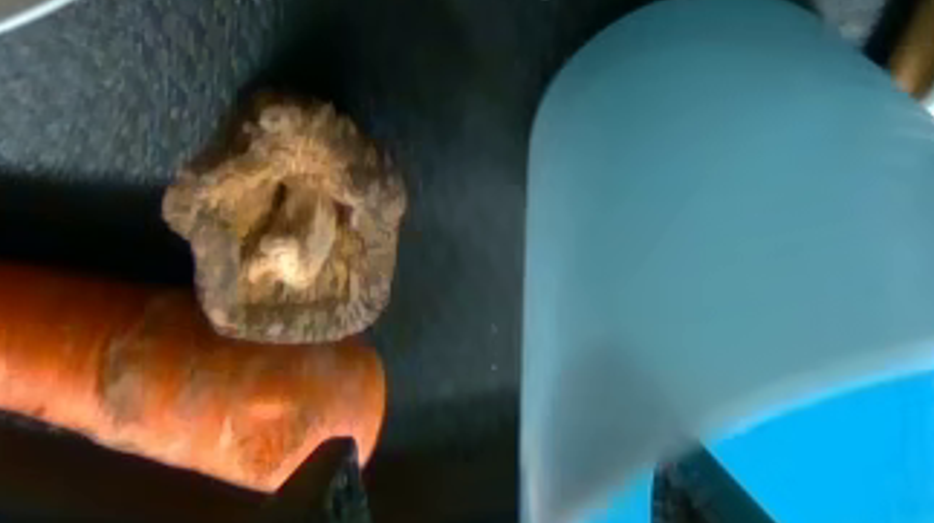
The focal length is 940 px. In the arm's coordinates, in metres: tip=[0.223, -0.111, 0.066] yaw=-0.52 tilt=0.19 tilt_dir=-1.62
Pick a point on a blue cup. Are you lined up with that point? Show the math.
Blue cup: at (819, 310)
Where the gripper would land: (507, 484)
Error right in the picture ~ 0.029 m
Error up in the picture ~ 0.019 m
Picture right, in the arm's axes = (cos(yaw), sin(yaw)) = (cos(-0.52), sin(-0.52)) = (0.868, -0.497)
Picture up, in the arm's axes = (-sin(yaw), cos(yaw)) = (0.497, 0.868)
Move = error right * picture right + error up * picture up = 0.029 * (0.868, -0.497) + 0.019 * (0.497, 0.868) = (0.035, 0.002) m
New position = tip + move = (0.223, -0.111) + (0.035, 0.002) = (0.258, -0.109) m
Length of the move = sqrt(0.035**2 + 0.002**2) = 0.035 m
Lined up (within 0.02 m)? 0.035 >= 0.02, so no
